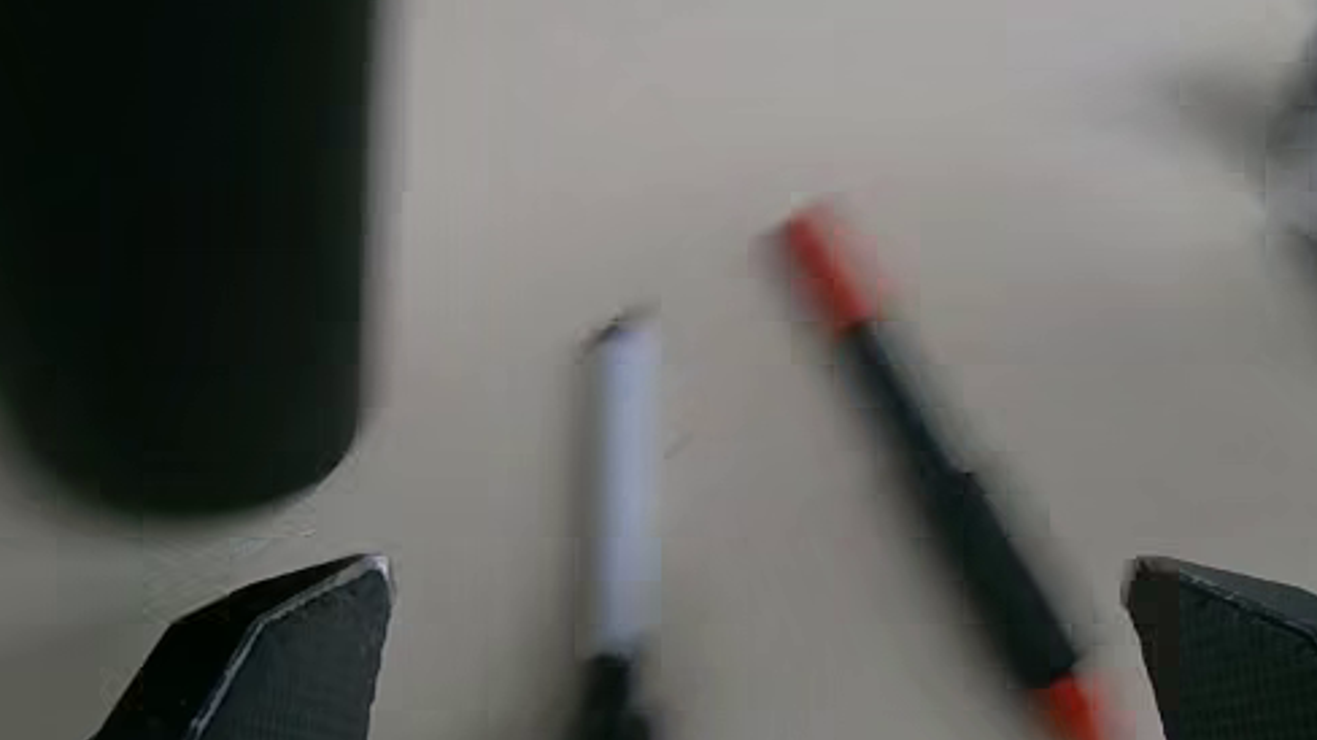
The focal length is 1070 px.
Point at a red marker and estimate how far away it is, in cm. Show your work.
Position in the image: (1024, 627)
Endpoints: (935, 541), (994, 508)
Size in the image = sqrt((994 - 935)**2 + (541 - 508)**2) = 68 px
True size ~ 1.2 cm
Distance = focal length * true size / size in the image = 1070 * 1.2 / 68 = 18.9 cm
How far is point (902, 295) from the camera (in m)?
0.224
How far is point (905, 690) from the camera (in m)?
0.171
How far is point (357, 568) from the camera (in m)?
0.096
